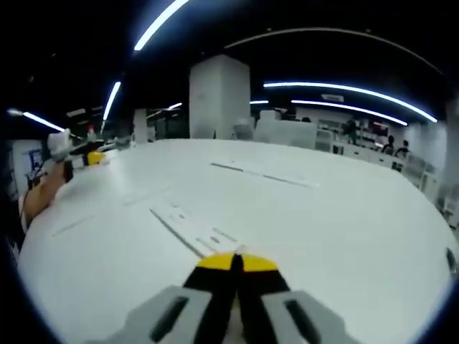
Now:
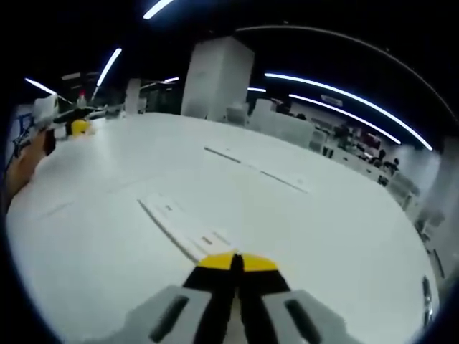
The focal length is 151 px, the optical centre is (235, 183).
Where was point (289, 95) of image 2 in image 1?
[291, 101]
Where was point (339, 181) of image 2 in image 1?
[347, 174]
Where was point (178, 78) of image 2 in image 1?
[181, 103]
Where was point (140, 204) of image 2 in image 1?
[154, 214]
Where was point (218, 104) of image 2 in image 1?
[224, 122]
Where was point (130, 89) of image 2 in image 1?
[137, 119]
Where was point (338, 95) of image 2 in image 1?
[338, 91]
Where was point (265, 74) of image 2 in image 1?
[263, 85]
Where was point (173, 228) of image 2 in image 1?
[181, 230]
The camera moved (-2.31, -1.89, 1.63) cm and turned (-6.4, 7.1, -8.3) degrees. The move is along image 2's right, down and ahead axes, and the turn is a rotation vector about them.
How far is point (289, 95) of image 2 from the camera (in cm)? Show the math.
Match in image 1: (291, 101)
Lens distortion: too large to triangulate
Depth ≈ 362.8 cm
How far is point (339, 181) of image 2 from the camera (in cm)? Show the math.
Match in image 1: (347, 174)
Lens distortion: too large to triangulate
Depth ≈ 37.8 cm
